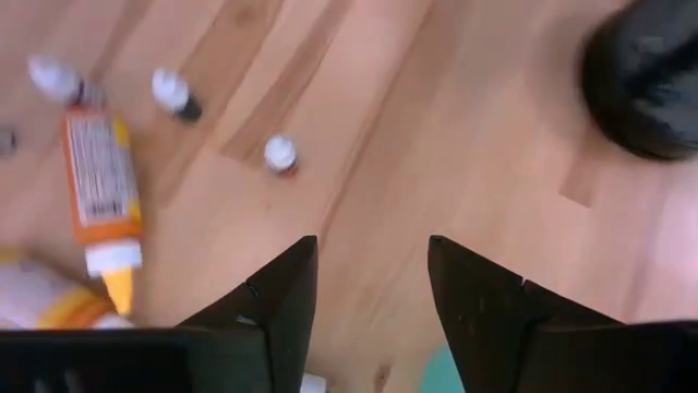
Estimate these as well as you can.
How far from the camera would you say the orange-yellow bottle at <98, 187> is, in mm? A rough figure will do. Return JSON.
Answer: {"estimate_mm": 197}
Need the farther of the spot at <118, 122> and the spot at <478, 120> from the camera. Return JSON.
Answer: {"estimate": "spot at <478, 120>"}
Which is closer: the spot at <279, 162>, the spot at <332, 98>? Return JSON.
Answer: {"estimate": "spot at <279, 162>"}
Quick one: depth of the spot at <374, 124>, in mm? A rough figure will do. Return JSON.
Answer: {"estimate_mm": 252}
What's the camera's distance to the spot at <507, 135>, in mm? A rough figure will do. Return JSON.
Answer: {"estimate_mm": 258}
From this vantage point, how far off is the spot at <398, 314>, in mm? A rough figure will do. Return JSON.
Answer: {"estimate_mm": 229}
